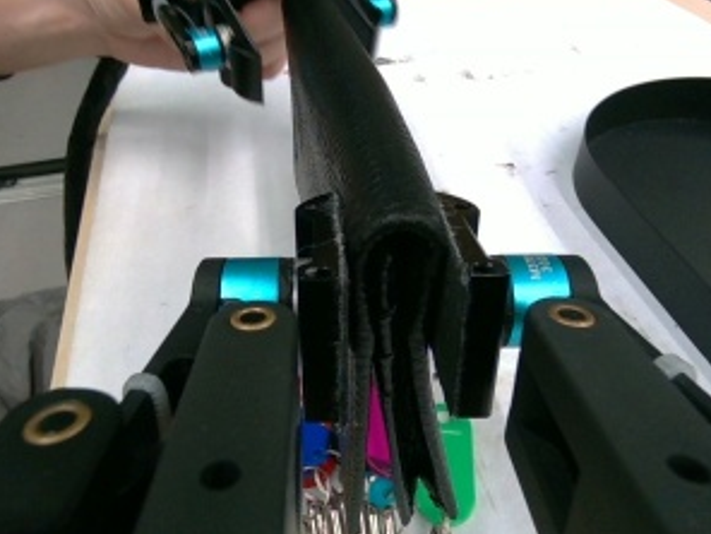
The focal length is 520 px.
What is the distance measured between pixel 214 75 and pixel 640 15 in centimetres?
38.2

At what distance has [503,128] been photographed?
0.357m

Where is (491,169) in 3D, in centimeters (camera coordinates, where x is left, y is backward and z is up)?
(-8.4, -32.5, 6.0)

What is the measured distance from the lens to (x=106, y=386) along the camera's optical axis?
0.230 m

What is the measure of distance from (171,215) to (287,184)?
2.84 inches

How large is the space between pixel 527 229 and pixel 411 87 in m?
0.171

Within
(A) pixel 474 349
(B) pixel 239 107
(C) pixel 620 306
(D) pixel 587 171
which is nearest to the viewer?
(A) pixel 474 349

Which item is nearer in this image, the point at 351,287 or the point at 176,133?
the point at 351,287

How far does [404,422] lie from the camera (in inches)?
4.09

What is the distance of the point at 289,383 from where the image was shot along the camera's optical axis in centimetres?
6.2

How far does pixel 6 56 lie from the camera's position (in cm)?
30.1

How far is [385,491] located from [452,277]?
125 mm

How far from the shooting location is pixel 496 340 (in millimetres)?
87

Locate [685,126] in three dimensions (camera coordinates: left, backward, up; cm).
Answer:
(-21.6, -34.5, 9.2)

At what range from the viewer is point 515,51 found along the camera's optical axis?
17.11 inches

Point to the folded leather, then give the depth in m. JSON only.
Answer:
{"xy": [361, 159], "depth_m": 0.104}

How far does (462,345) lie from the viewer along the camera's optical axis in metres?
0.087

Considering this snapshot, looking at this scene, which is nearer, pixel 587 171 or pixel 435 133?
pixel 587 171
